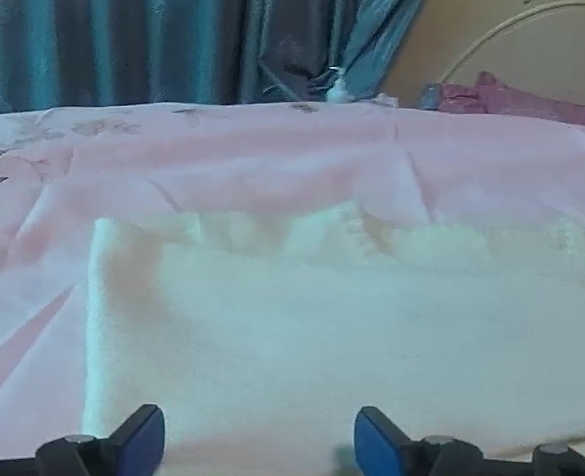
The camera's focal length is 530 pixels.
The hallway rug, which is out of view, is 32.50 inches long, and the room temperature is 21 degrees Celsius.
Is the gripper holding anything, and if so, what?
Nothing that can be seen.
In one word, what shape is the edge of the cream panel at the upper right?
Curved
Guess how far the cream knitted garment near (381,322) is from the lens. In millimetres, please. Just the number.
232
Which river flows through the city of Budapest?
The Danube flows through Budapest.
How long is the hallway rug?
The hallway rug is 32.50 inches long.
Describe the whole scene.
A pale piece of fabric lies spread out on a pink sheet, with the dark tips of a gripper at the bottom edge. Blue curtains hang in the background, and a dark pink cloth sits near a cream-coloured panel with a curved edge at the upper right.
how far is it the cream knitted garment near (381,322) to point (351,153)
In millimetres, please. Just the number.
178
